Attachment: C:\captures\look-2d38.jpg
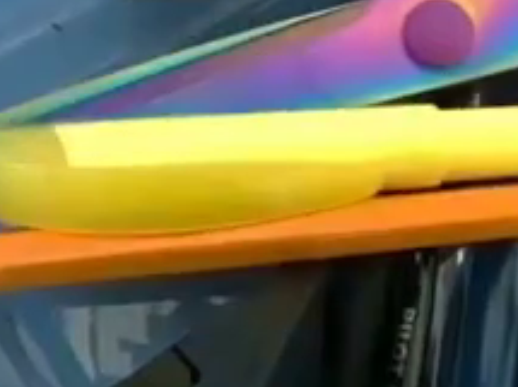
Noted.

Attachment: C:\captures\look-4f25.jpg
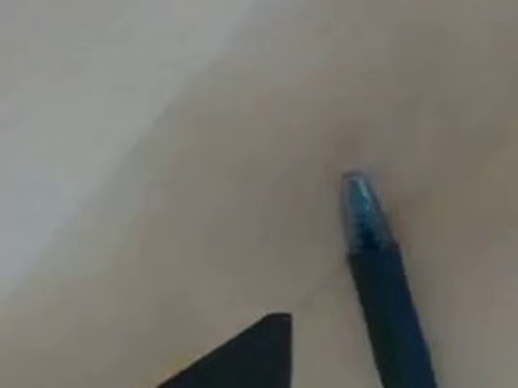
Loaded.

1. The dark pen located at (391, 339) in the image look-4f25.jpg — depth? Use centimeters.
I'd estimate 12.7 cm.
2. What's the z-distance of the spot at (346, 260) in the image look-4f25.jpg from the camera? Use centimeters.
About 13.1 cm.
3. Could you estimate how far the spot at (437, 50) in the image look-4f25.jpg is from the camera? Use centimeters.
Roughly 12.0 cm from the viewpoint.
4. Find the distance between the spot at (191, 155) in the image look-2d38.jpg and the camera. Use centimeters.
Somewhere near 9.1 cm.
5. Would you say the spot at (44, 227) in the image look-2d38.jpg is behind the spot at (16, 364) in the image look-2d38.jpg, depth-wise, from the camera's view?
no
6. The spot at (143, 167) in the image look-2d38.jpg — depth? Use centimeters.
Depth: 9.1 cm.
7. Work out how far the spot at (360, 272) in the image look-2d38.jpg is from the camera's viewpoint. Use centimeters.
The depth is 10.1 cm.
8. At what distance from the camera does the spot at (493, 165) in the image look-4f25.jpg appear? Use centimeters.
Around 12.3 cm.
